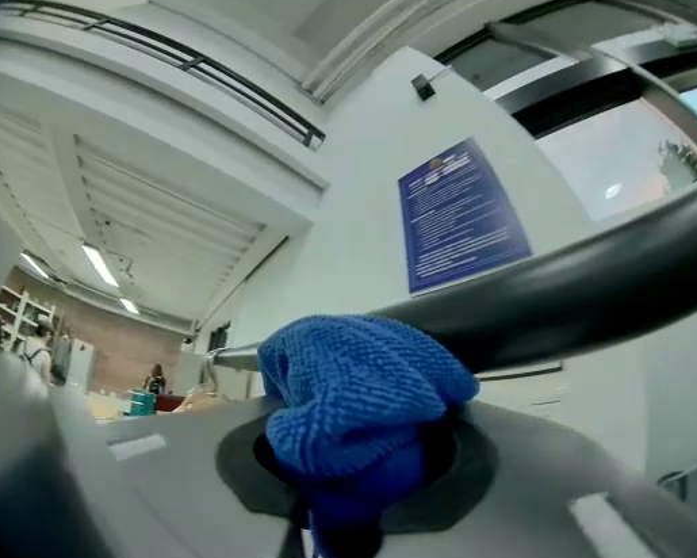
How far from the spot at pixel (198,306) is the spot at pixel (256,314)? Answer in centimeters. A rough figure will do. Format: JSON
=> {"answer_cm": 300}
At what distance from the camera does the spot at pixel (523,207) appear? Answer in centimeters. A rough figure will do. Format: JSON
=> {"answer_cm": 35}
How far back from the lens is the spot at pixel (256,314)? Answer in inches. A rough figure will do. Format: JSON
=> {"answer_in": 57}
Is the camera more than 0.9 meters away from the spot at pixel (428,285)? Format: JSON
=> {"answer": false}
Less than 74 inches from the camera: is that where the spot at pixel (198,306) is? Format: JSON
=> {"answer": false}
